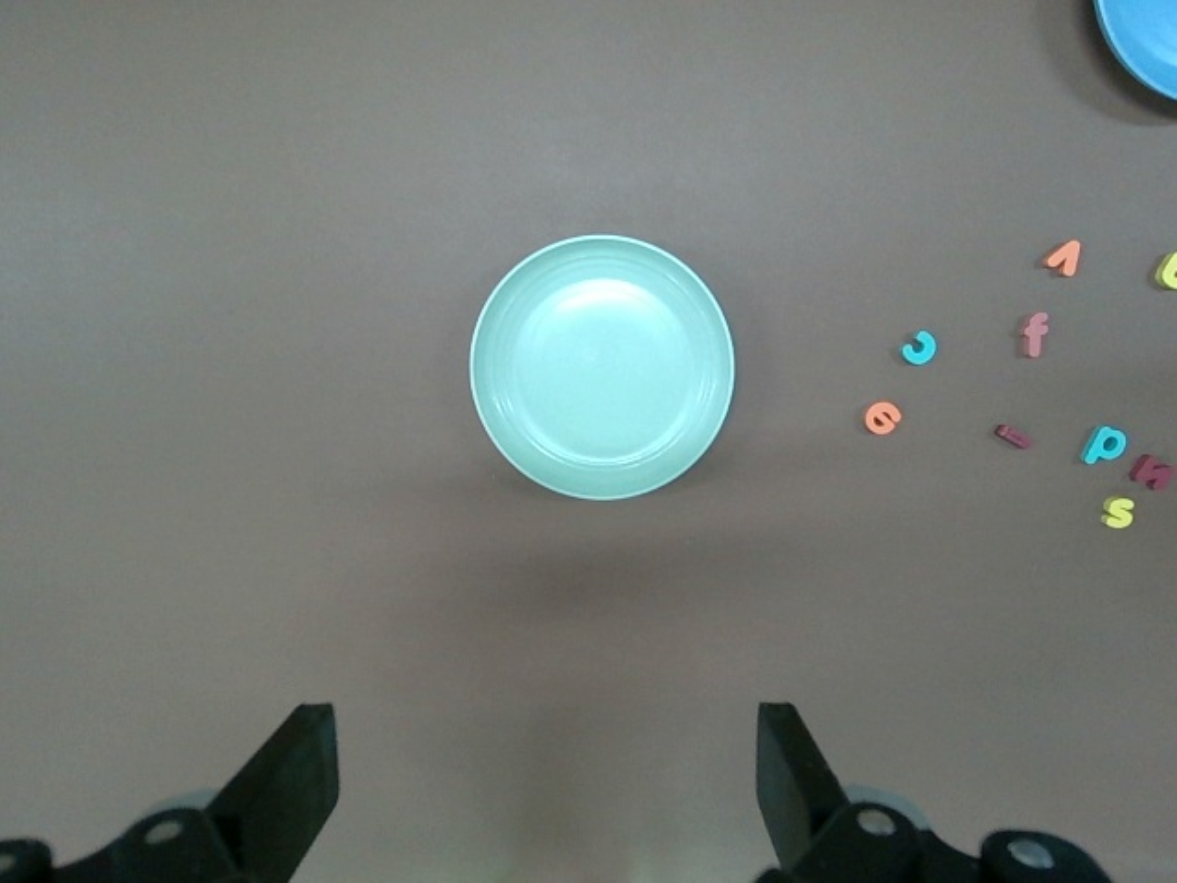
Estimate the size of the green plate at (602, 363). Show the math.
Physical span ≈ 19.6 cm
Opposite edges: (602, 236), (602, 499)
Span in the image = 499 - 236 = 263 px
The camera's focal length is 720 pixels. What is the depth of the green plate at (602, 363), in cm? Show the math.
Depth = focal length * physical span / span in the image = 720 * 19.6 / 263 = 53.7 cm
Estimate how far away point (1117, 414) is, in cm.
55.1
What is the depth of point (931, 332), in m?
0.543
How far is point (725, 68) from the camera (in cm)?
51.1
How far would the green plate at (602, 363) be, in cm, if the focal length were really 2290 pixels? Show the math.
Depth = focal length * physical span / span in the image = 2290 * 19.6 / 263 = 170.7 cm
